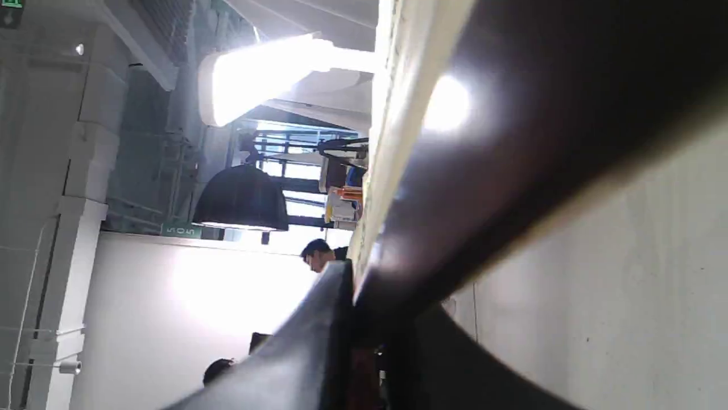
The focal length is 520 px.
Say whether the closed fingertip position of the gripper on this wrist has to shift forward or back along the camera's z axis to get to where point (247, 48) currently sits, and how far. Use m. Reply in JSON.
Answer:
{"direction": "forward", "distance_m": 0.219}

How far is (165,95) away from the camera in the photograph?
17.827 ft

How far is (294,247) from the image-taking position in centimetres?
446.3

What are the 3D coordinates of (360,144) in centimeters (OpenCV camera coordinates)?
(-5.3, -19.1, 325.0)

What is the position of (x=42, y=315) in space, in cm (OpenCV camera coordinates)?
(-238.7, 102.7, 381.2)

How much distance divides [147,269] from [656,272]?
14.526 ft

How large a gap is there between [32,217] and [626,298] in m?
4.458

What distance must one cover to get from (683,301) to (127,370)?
14.458 feet

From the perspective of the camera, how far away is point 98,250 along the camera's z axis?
14.296 feet

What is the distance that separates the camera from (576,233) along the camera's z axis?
59.1cm

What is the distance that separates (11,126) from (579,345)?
4.695 m

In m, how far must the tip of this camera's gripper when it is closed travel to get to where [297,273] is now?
4.258

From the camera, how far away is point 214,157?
613.1cm

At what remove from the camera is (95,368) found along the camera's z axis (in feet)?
13.249

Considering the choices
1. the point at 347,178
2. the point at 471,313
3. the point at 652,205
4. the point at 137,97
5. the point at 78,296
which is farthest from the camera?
the point at 137,97

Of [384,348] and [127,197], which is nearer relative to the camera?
[384,348]

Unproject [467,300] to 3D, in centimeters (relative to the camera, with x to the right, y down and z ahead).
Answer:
(17.8, 22.7, 93.6)

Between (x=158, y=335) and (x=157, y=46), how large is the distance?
2507 mm

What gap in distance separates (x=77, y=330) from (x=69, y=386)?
41.1 centimetres

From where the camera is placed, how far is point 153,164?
5367 millimetres

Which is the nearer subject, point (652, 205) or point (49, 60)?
point (652, 205)

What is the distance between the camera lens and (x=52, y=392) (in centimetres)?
373.3

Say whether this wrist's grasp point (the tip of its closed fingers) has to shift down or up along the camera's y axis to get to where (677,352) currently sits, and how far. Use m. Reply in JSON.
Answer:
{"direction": "down", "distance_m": 0.110}

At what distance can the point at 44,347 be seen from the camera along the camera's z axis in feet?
12.371

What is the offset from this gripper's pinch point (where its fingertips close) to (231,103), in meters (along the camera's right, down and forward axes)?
(-0.081, -0.071, 0.183)

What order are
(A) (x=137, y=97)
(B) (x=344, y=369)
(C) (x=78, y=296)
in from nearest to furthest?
(B) (x=344, y=369) < (C) (x=78, y=296) < (A) (x=137, y=97)

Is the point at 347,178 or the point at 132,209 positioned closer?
the point at 347,178
